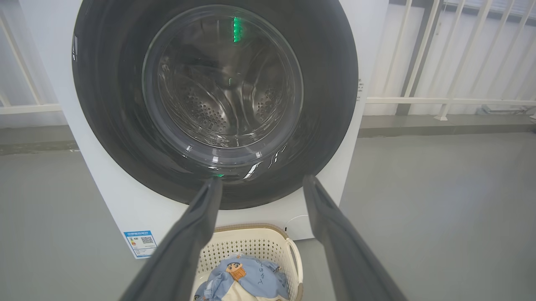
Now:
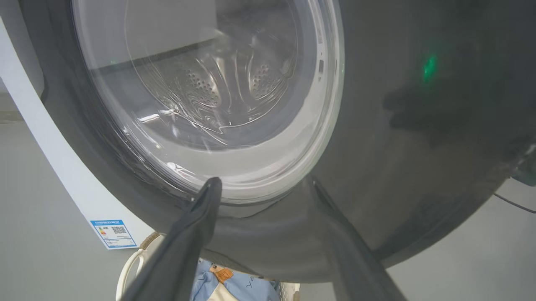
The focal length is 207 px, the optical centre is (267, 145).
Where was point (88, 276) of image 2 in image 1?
[120, 282]
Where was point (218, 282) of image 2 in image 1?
[234, 280]
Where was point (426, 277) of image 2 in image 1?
[422, 276]
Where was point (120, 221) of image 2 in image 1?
[149, 232]
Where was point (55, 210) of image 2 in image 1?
[86, 226]
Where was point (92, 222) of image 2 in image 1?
[125, 234]
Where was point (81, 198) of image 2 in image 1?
[118, 212]
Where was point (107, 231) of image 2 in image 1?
[137, 241]
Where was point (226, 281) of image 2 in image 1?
[240, 279]
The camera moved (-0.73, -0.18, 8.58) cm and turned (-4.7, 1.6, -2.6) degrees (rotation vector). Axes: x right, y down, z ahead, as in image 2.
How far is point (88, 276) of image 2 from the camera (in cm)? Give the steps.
Match in image 1: (120, 282)
Lens distortion: too large to triangulate
Estimated depth ≈ 44.2 cm
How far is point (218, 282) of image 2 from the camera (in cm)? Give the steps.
Match in image 1: (234, 280)
Lens distortion: small
Without the rotation = (234, 280) rotated by (4.7, -1.6, 2.6) degrees = (224, 256)
Parallax in y = 256 - 282 = -26 px
Pixels from centre = 256 - 145 = 111 px
Depth = (focal length * move down - pixels from centre * move ahead) / parallax = (207 * (-0.18) - 111 * 8.58) / (-26) = (-37.26 - 952.38) / (-26) = -989.64 / (-26) = 38.1 cm
